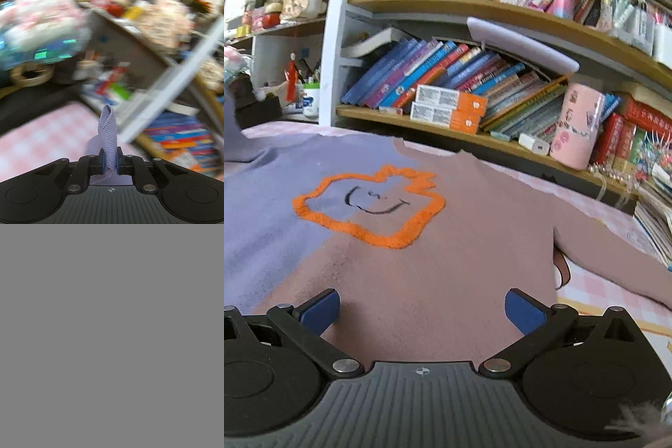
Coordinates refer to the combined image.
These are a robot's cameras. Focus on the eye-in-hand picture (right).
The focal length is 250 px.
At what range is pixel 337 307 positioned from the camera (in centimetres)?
12.6

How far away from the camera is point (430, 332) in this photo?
0.145m

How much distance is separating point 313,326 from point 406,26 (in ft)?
2.375

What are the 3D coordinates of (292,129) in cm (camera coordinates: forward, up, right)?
(48.7, 22.2, -35.3)

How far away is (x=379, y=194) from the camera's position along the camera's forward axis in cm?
27.5

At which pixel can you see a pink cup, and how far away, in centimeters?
[578, 127], 41.6 centimeters

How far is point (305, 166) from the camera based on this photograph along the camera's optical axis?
0.302 metres

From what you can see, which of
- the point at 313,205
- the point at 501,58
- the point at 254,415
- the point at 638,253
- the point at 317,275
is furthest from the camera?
the point at 501,58

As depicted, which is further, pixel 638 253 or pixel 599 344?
pixel 638 253

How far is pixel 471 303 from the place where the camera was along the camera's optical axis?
0.173 meters

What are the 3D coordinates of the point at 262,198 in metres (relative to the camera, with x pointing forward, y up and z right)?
(0.221, 0.028, -0.194)

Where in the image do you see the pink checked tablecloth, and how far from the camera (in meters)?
[612, 286], 0.230 meters

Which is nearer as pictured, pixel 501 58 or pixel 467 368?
pixel 467 368

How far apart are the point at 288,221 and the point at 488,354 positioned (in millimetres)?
197

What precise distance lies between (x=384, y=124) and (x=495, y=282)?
50.8 centimetres

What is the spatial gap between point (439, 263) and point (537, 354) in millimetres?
142

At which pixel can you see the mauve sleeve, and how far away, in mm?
(637, 265), 266 mm

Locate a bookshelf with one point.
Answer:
(464, 89)

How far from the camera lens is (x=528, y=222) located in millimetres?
291

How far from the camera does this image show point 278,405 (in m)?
0.034

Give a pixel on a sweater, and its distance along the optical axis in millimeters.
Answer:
[394, 248], 202 millimeters

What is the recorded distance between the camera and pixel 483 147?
527 mm
